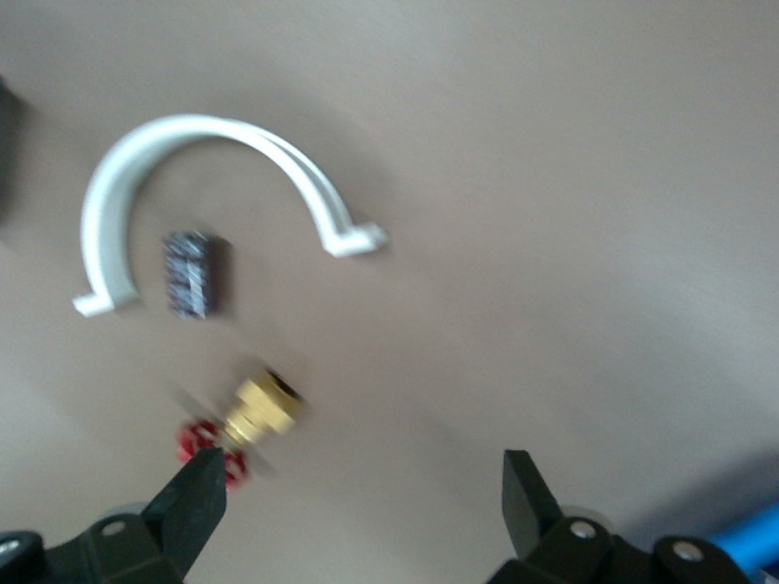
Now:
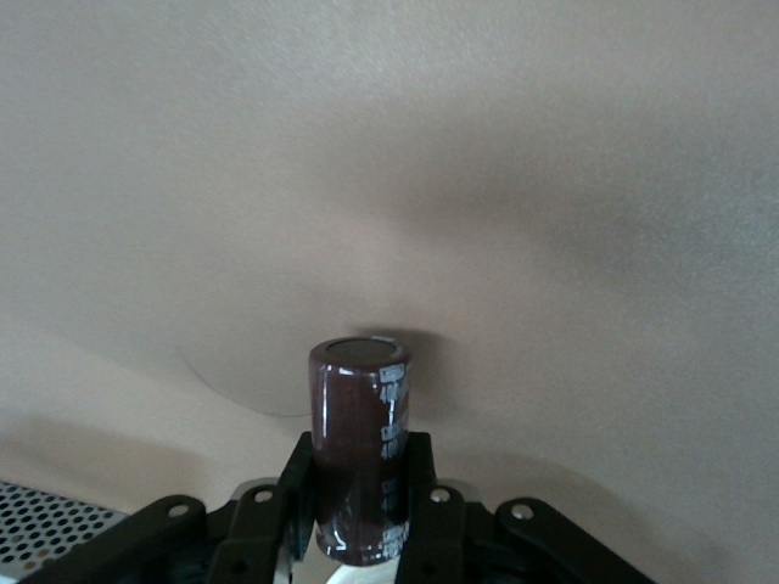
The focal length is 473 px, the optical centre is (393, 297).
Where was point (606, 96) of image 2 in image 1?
out of view
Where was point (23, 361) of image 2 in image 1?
out of view
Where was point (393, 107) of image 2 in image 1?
out of view
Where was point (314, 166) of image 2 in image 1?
out of view
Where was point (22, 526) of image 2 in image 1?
out of view
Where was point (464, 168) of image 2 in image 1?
out of view
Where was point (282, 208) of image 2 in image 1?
out of view
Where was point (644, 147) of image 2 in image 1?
out of view
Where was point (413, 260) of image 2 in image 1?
out of view
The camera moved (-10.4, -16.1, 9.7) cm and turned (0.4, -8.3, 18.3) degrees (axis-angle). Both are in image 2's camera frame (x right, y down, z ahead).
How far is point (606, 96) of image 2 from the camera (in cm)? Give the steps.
In image 1: out of view, so can't triangulate
Estimated depth ≈ 12.3 cm
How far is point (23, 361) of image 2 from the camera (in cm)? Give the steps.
In image 1: out of view, so can't triangulate
Estimated depth ≈ 19.7 cm
